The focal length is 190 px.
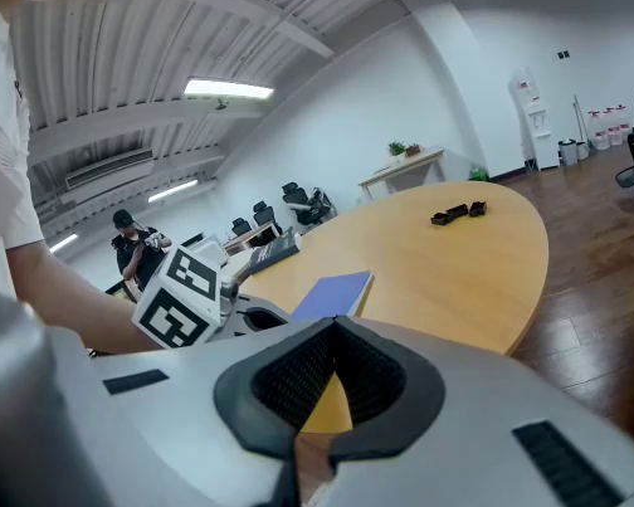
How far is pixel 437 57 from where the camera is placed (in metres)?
1.383

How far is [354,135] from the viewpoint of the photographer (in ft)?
8.594

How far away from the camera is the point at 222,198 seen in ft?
17.177

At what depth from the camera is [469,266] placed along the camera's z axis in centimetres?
25.7

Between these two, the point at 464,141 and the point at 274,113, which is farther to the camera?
the point at 274,113

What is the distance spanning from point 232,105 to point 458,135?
3622 mm

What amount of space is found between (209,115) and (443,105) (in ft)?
11.219

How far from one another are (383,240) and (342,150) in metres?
2.898

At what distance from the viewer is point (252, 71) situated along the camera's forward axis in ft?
6.571

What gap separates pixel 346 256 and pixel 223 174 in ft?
17.377

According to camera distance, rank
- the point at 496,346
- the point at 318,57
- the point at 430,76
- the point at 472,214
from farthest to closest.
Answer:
the point at 318,57, the point at 430,76, the point at 472,214, the point at 496,346

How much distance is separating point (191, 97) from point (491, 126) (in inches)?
164.33

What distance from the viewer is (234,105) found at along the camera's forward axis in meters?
2.548

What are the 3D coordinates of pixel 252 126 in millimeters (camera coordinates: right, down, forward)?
(-1415, -2585, 3342)

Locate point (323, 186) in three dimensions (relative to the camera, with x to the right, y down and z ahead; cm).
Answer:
(11.9, -125.6, 343.2)

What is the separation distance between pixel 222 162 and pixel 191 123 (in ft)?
5.842

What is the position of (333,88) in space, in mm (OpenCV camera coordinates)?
(215, -2553, 2288)

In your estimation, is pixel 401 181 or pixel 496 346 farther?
pixel 401 181

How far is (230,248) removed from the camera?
10.738 feet

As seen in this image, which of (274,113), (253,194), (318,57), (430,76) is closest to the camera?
(430,76)

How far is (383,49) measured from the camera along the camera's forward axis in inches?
64.13

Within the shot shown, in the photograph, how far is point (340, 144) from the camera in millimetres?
2807

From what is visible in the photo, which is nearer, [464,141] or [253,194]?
[464,141]
